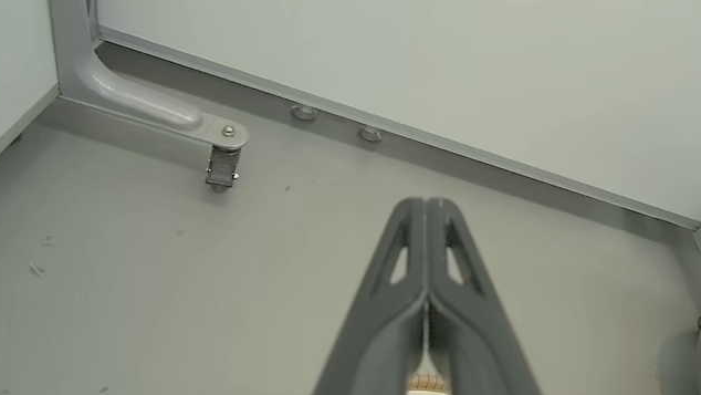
**Question:** Who's closer to the camera, the spot at pixel (693, 354) or the spot at pixel (52, 310)?
**Answer:** It's the spot at pixel (52, 310).

**Question:** closer to camera: the spot at pixel (82, 87) or the spot at pixel (254, 170)?
**Answer:** That's the spot at pixel (82, 87).

**Question:** I'd like the distance from the camera to the spot at pixel (207, 208). Answer in cm. No need to be exact.
**Answer:** The camera is 70cm from the spot at pixel (207, 208).

**Question:** Distance from camera to the spot at pixel (12, 255): does it exceed 100cm? (Y/N)
**Answer:** N

**Question:** How far off is the spot at pixel (82, 87) from the spot at pixel (52, 310) in cm? No need to be exact.
**Answer:** They're about 26cm apart.

